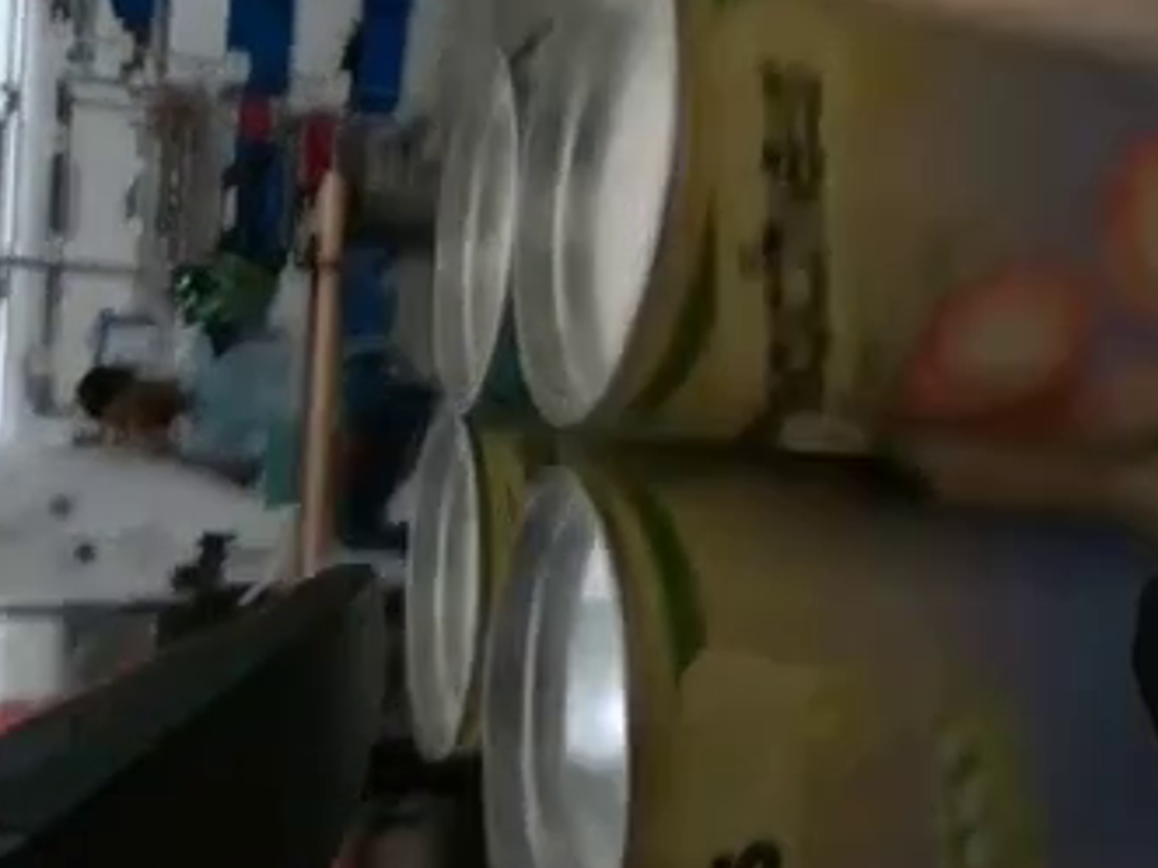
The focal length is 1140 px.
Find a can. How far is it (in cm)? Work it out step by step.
Position in the image: (900, 229)
Opposite edges: (887, 439), (928, 14)
Span in pixels = sqrt((928 - 887)**2 + (439 - 14)**2) = 427 px
Actual span ~ 5.2 cm
Depth = focal length * actual span / span in pixels = 1140 * 5.2 / 427 = 13.9 cm
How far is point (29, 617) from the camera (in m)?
3.37
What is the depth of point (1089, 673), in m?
0.14
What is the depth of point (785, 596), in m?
0.13
